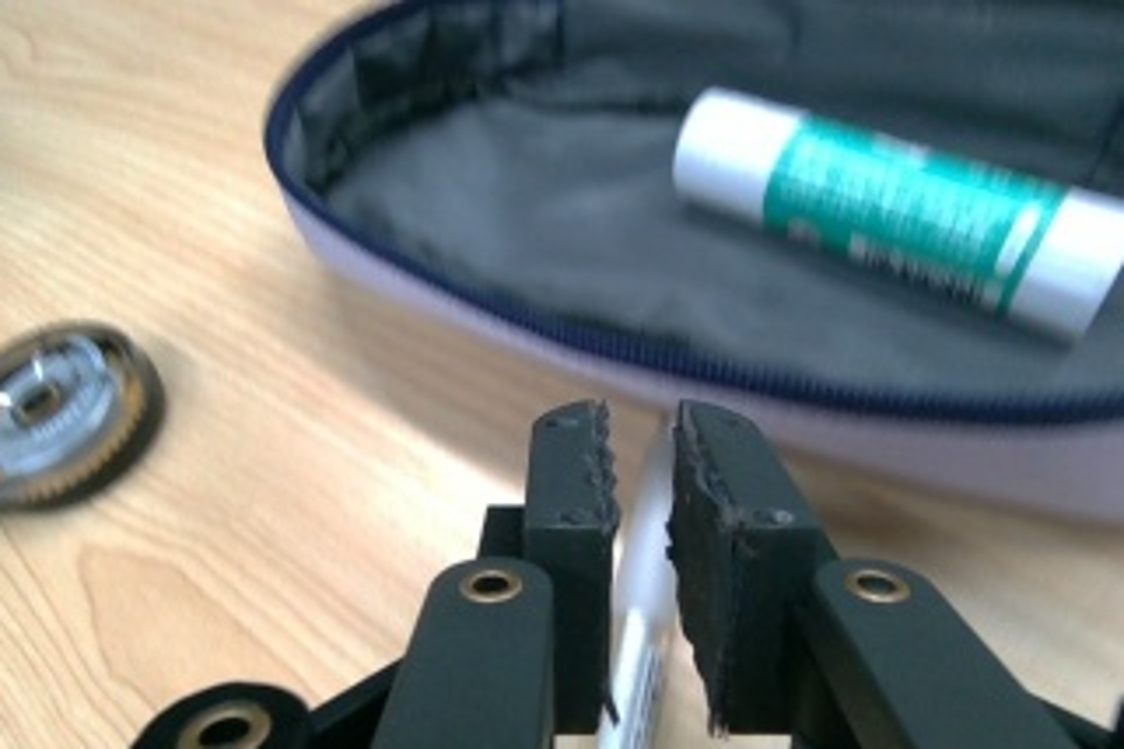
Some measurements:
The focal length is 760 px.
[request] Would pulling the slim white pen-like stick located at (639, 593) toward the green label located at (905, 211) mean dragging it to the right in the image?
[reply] yes
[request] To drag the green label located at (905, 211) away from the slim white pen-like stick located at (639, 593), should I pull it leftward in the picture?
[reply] no
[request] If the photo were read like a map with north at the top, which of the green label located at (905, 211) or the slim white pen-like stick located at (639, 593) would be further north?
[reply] the green label
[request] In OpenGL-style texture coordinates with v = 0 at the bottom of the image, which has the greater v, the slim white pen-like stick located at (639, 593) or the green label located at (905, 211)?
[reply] the green label
